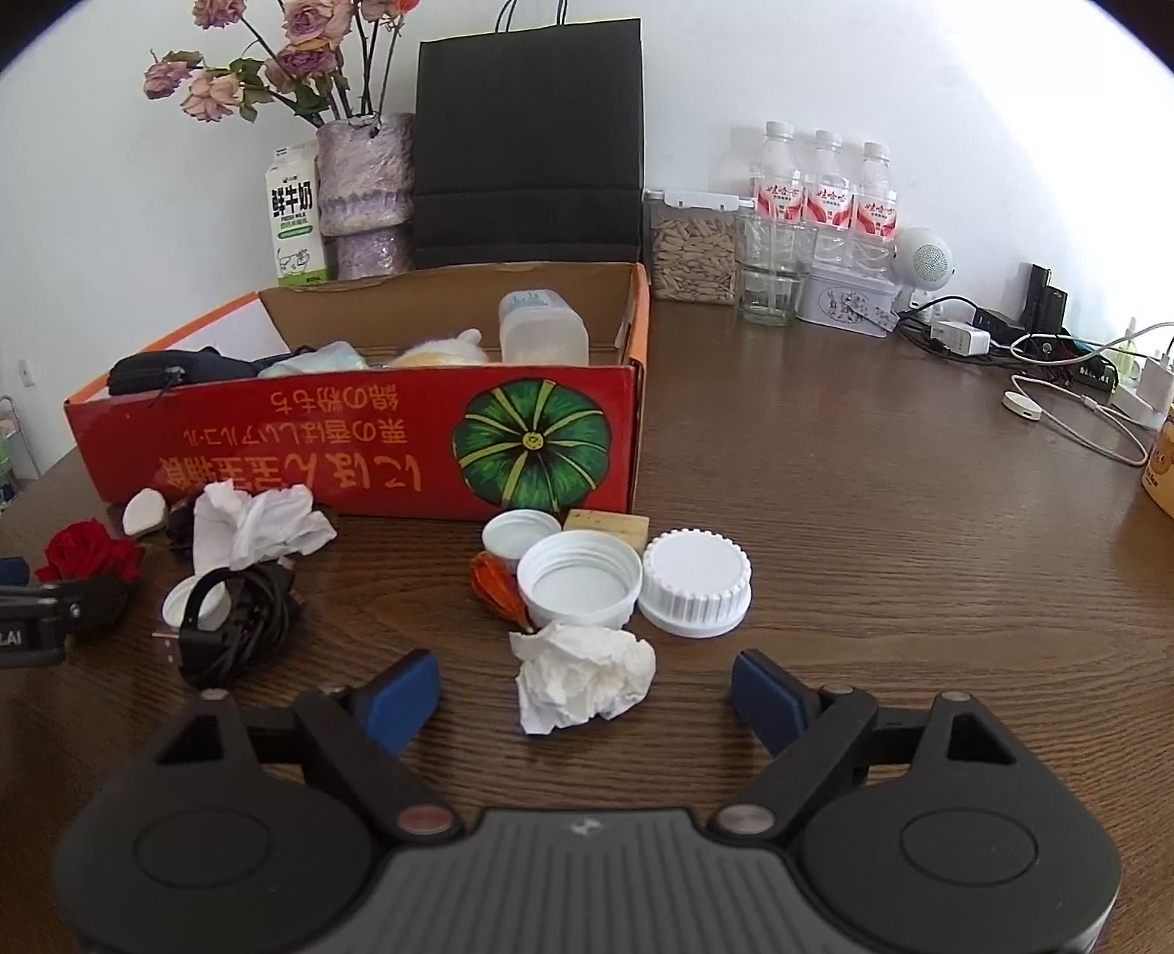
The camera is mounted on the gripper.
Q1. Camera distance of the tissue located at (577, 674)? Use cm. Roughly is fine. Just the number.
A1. 14

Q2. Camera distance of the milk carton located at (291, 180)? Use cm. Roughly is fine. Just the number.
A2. 51

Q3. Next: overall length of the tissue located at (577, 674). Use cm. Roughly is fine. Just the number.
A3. 4

